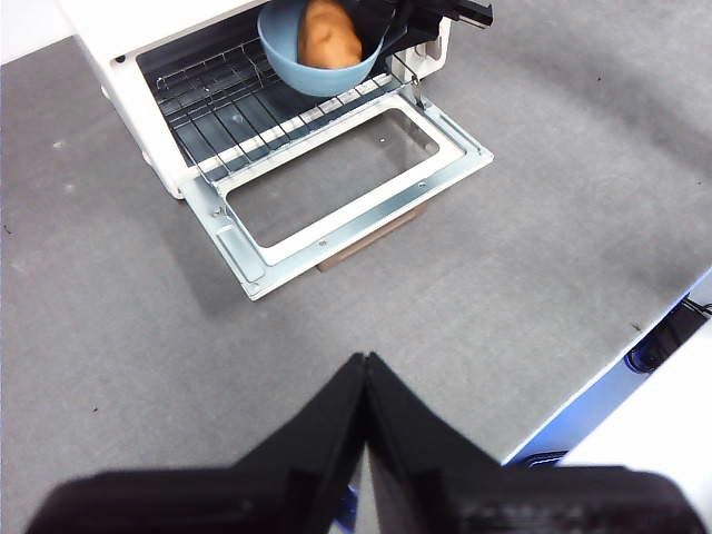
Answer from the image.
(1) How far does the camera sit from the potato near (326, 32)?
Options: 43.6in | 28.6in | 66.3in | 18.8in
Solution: 18.8in
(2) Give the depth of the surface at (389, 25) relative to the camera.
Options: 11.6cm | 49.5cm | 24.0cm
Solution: 49.5cm
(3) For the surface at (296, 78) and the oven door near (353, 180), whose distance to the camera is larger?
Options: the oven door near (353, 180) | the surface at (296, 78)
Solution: the oven door near (353, 180)
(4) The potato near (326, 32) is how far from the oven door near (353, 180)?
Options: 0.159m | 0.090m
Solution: 0.159m
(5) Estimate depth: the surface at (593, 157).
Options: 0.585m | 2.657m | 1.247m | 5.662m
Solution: 0.585m
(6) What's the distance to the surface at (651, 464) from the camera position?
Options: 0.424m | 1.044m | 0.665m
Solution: 0.424m
